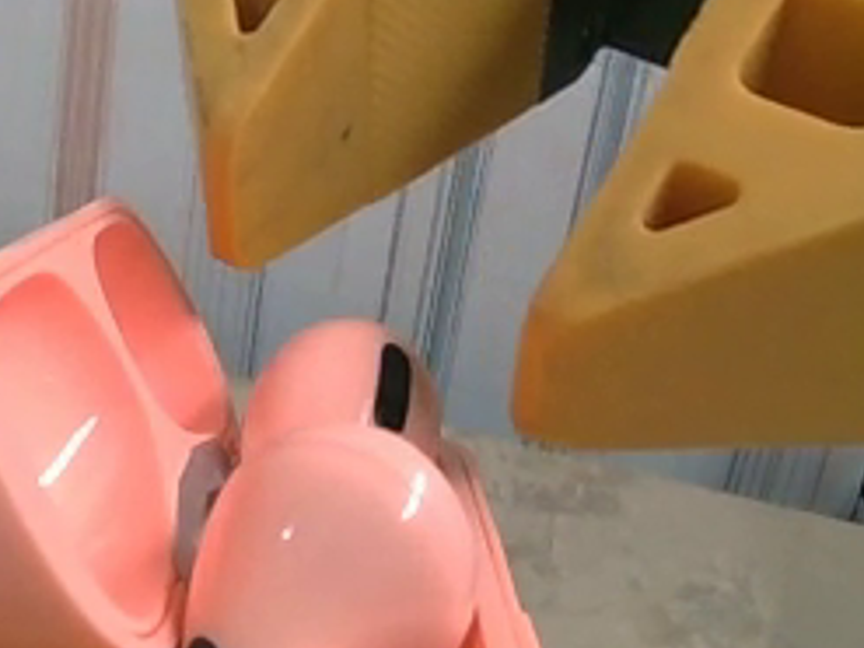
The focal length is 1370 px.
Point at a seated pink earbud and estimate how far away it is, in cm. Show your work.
Location: (334, 576)
Edges: (190, 581), (473, 581)
Apparent size = 473 − 190 = 283 px
Actual size ≈ 1.4 cm
Depth = focal length × actual size ÷ apparent size = 1370 × 1.4 ÷ 283 = 6.8 cm
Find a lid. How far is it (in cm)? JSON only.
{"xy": [15, 450], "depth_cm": 6.9}
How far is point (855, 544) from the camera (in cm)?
66.5
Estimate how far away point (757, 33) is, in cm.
9.4
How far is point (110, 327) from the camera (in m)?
0.085
